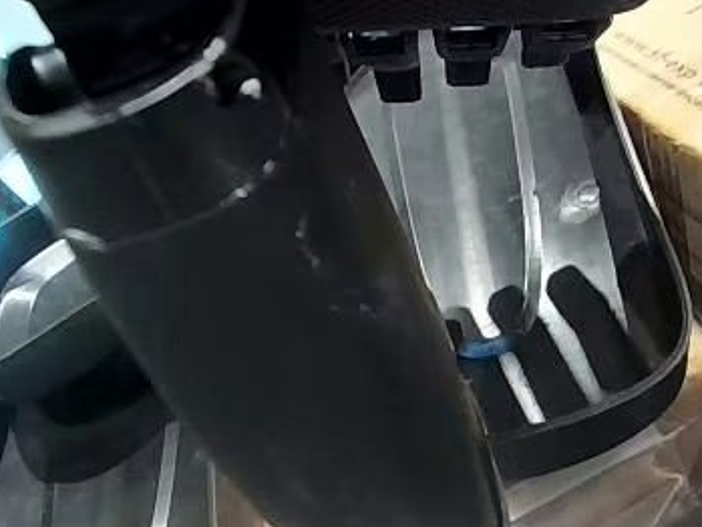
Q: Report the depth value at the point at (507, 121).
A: 23.9 centimeters
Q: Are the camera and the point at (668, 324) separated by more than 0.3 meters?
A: Nope
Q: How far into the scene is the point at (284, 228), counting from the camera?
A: 6.1 centimeters
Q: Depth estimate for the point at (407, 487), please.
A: 7.8 centimeters
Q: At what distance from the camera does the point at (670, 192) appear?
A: 22.3 centimeters
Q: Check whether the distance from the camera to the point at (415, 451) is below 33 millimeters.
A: Nope
